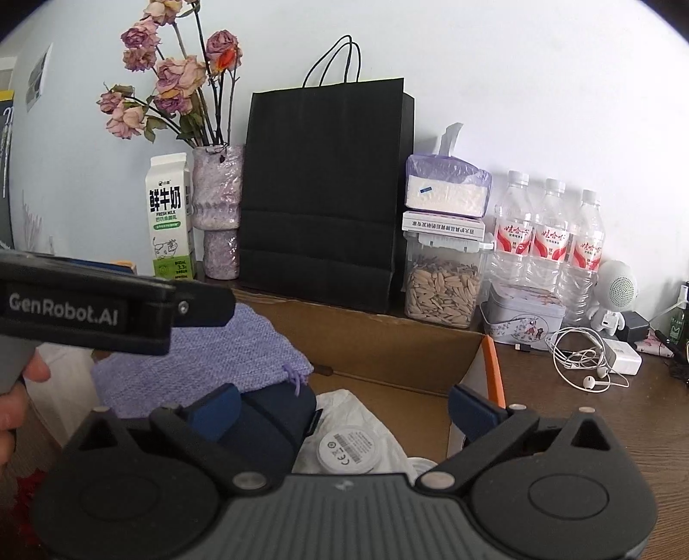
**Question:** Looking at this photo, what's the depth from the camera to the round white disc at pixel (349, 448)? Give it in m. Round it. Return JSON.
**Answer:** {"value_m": 0.18}

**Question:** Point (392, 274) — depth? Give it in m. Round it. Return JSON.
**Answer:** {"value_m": 0.43}

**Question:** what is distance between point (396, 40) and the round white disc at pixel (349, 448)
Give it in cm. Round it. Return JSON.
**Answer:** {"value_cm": 58}

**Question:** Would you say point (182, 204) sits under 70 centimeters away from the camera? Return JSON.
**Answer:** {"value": true}

